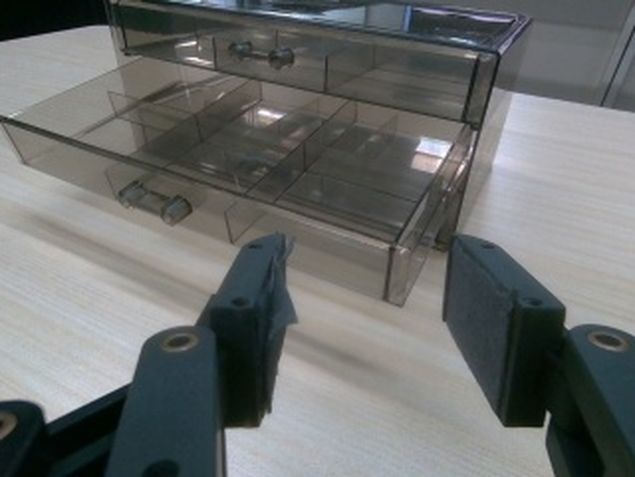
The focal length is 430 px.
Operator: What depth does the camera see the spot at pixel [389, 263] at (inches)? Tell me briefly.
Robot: Roughly 6 inches.
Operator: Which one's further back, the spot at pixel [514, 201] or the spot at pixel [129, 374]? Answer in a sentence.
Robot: The more distant is the spot at pixel [514, 201].
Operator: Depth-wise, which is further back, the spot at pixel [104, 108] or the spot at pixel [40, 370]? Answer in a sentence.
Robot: That would be the spot at pixel [104, 108].
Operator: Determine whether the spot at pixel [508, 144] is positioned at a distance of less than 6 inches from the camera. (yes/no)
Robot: No.
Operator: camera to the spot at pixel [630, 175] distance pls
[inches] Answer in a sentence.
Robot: It's 12 inches away.
